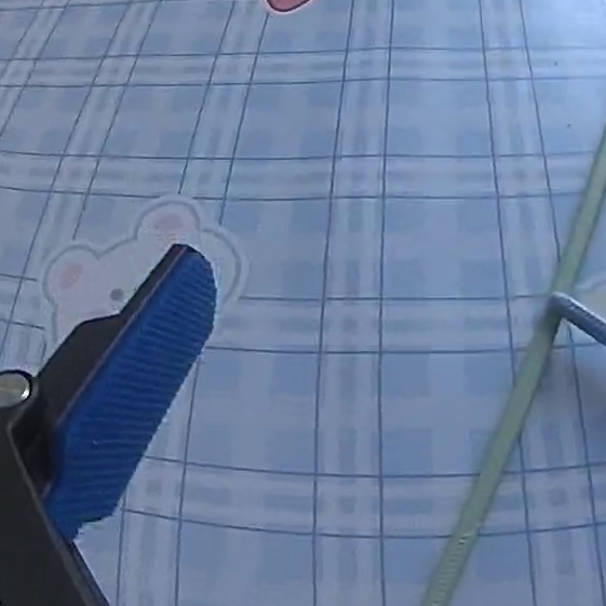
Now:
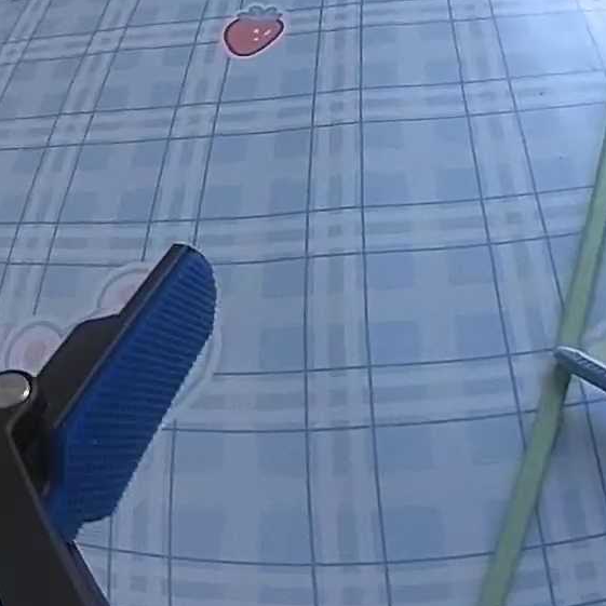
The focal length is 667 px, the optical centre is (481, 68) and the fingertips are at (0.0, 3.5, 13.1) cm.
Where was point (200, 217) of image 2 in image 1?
[235, 156]
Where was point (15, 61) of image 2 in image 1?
[62, 4]
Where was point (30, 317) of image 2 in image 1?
[70, 241]
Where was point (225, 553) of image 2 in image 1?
[235, 461]
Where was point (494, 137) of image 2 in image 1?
[508, 101]
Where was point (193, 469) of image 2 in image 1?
[213, 385]
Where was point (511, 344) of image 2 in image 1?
[509, 288]
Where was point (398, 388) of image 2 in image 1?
[403, 320]
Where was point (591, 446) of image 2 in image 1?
[574, 386]
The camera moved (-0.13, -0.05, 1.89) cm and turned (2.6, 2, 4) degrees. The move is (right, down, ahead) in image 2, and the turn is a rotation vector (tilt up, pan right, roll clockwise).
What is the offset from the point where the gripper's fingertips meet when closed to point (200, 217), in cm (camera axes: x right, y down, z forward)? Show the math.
Match in image 1: (235, 156)
Lens distortion: too large to triangulate
Depth by eye ≈ 18.5 cm
Right of the camera ≈ -8.5 cm
Down from the camera ≈ 4.5 cm
Offset = (right, down, depth) - fingertips = (-8.5, 4.5, 18.5) - (0.0, 3.5, 13.1) = (-8.5, 1.0, 5.4) cm
Between the fingers? no
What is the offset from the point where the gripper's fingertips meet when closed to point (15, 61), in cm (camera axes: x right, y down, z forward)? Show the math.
Match in image 1: (62, 4)
Lens distortion: too large to triangulate
Depth by eye ≈ 23.8 cm
Right of the camera ≈ -20.3 cm
Down from the camera ≈ -0.3 cm
Offset = (right, down, depth) - fingertips = (-20.3, -0.3, 23.8) - (0.0, 3.5, 13.1) = (-20.3, -3.8, 10.7) cm
Between the fingers? no
